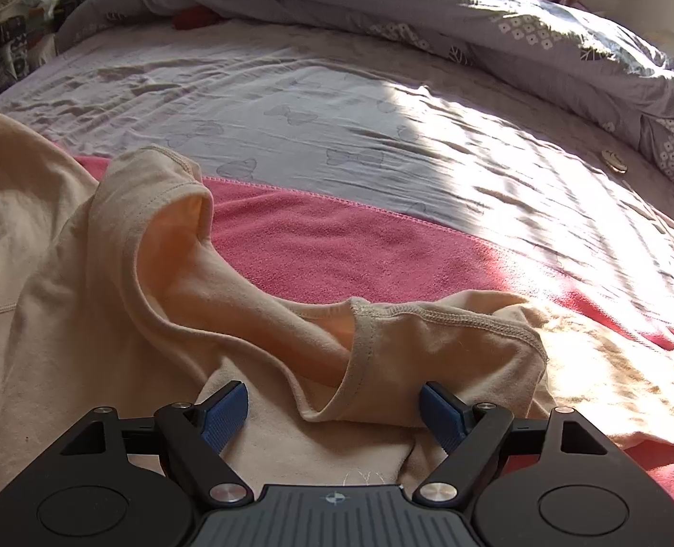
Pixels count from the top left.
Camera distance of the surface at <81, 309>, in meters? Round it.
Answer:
The surface at <81, 309> has a depth from the camera of 0.17 meters.
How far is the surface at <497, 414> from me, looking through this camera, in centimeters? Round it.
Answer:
The distance from the camera to the surface at <497, 414> is 9 centimeters.
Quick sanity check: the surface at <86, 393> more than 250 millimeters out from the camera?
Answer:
nope
